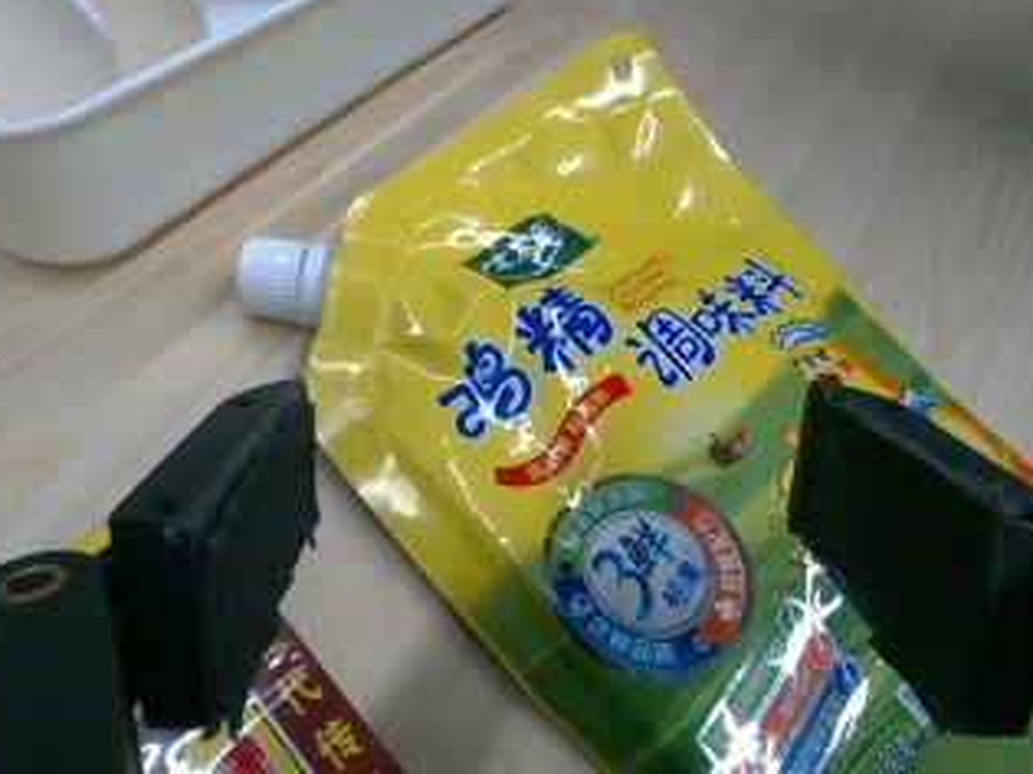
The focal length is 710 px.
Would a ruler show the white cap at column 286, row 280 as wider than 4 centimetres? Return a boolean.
False
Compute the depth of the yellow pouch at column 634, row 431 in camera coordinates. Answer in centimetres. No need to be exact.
The yellow pouch at column 634, row 431 sits about 16 centimetres away.
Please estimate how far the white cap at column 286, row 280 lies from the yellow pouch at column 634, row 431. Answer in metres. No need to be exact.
approx 0.09 metres
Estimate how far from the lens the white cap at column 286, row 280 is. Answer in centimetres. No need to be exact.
It's about 17 centimetres away.
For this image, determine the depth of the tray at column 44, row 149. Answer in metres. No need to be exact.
The tray at column 44, row 149 sits about 0.15 metres away.
